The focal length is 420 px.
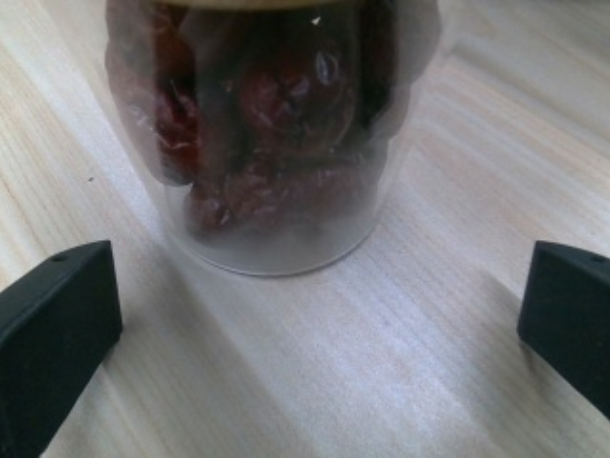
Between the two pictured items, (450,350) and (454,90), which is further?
(454,90)

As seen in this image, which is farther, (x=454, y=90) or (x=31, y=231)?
(x=454, y=90)

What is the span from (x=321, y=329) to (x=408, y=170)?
0.247 ft

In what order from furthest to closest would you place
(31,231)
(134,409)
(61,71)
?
(61,71) → (31,231) → (134,409)

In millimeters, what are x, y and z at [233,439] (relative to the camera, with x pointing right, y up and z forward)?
(-21, -62, 121)

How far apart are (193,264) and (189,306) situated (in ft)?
0.052

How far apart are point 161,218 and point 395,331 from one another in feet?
0.311

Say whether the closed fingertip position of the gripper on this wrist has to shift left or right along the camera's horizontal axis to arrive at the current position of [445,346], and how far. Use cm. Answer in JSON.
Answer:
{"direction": "right", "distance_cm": 4.3}

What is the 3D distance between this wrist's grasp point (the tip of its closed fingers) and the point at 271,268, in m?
0.034

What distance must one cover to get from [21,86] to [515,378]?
0.773 ft

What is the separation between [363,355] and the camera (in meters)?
0.135

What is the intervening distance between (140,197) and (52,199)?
3.5 centimetres

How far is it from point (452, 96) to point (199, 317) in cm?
14.8

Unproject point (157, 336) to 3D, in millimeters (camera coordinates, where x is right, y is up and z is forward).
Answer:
(-49, -36, 135)

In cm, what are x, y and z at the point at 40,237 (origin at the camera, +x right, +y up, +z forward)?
(-9.9, -0.3, 15.0)

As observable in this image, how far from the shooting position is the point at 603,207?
6.58 inches

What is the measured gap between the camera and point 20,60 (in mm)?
194

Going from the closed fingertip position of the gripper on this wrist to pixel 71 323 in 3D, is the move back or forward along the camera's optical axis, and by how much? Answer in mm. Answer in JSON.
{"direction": "back", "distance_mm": 34}

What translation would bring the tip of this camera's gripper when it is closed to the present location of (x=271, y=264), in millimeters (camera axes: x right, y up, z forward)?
(-14, -6, 28)

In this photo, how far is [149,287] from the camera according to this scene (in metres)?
0.143

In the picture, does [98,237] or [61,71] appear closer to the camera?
[98,237]

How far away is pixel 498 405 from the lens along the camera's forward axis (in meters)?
0.130

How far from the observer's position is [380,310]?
0.468 feet

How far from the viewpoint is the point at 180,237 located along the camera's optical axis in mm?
150

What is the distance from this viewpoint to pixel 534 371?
0.136m

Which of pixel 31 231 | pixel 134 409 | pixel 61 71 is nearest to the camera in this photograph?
pixel 134 409

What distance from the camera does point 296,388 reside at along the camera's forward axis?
129 millimetres
